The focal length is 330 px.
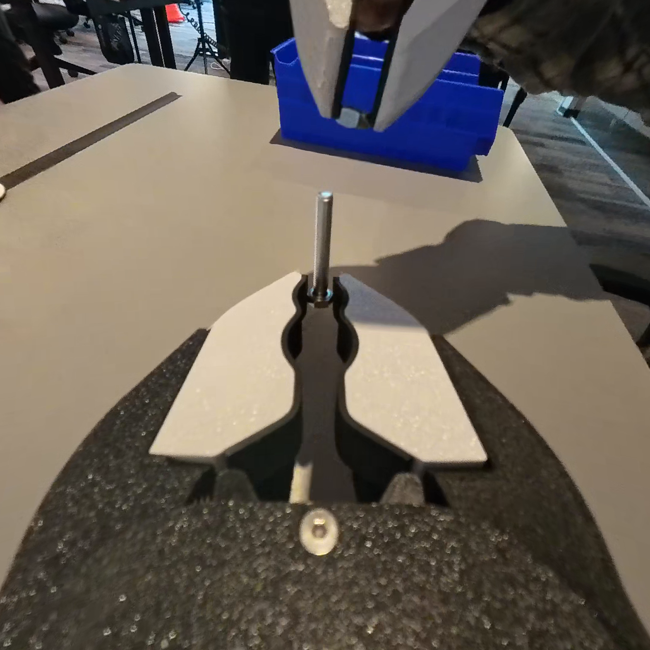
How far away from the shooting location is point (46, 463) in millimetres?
172

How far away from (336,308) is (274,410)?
0.174ft

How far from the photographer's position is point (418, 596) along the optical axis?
4.6 centimetres

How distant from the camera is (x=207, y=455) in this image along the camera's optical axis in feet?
0.21

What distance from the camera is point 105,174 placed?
1.154 feet

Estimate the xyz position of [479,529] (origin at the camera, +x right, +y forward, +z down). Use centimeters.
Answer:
(2.3, 5.3, 3.0)

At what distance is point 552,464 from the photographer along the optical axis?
0.216 ft

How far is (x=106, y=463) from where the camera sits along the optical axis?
0.207 ft

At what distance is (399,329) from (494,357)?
18.1cm

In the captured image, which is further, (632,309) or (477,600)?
(632,309)

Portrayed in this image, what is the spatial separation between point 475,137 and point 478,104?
4.1cm

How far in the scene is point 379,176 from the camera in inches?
16.44

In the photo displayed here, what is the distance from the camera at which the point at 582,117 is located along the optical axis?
10.485ft

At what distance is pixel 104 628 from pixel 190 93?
0.71m

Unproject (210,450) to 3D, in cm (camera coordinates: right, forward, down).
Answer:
(-2.2, 6.6, 2.4)

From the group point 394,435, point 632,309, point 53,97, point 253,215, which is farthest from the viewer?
point 632,309

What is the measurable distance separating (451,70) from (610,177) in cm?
277.3

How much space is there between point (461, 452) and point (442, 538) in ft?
0.06

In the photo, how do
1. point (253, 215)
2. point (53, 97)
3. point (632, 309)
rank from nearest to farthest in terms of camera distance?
point (253, 215)
point (53, 97)
point (632, 309)

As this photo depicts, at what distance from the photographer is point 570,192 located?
2.15 metres

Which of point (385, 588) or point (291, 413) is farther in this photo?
point (291, 413)

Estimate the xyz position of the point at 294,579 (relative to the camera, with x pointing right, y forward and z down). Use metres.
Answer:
(-0.004, 0.047, 0.034)
